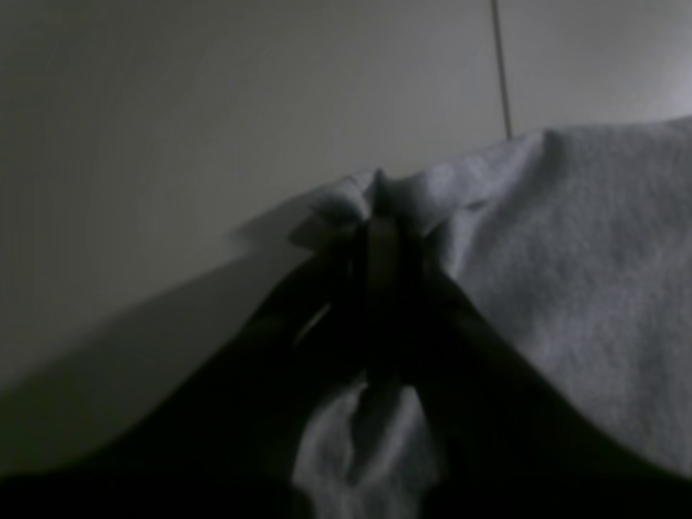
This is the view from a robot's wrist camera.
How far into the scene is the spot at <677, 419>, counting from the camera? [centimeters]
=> about 11.4 cm
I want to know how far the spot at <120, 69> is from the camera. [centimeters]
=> about 11.0 cm
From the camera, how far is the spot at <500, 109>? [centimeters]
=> about 11.2 cm
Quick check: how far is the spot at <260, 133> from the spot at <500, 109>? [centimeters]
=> about 6.9 cm
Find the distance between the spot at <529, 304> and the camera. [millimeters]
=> about 109 mm
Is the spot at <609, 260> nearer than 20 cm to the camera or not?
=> yes
